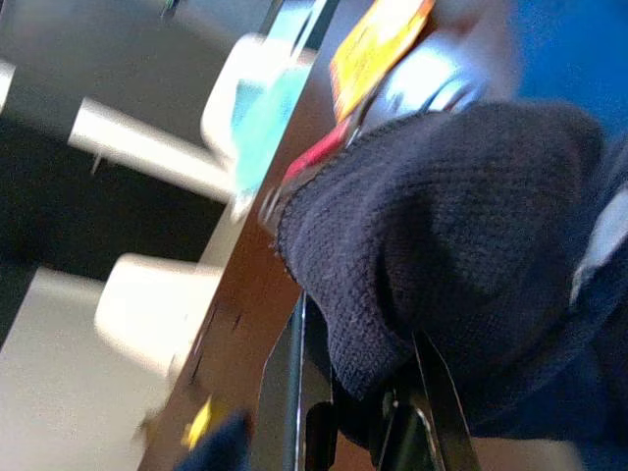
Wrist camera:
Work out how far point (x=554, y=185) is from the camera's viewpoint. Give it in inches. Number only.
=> 2.5
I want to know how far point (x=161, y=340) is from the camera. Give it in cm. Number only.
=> 119.7
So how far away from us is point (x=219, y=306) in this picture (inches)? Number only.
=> 24.6
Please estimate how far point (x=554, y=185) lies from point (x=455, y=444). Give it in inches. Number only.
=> 1.7
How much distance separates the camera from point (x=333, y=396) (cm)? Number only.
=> 6.4
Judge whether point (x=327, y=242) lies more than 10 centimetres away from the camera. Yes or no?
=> no
